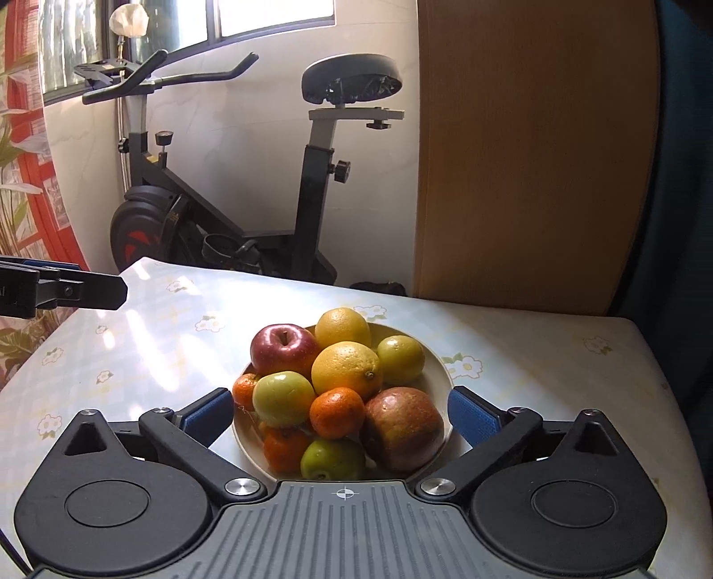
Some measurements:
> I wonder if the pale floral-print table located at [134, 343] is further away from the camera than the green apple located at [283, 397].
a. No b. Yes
b.
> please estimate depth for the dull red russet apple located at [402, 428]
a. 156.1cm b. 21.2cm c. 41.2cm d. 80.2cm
b.
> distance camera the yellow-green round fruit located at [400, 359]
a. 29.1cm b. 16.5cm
a.
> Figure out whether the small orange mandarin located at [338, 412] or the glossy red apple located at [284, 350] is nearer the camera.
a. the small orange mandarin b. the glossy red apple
a.
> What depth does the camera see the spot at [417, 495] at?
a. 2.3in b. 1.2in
a.
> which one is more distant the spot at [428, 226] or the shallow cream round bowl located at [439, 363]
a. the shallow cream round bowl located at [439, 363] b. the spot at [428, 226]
b.
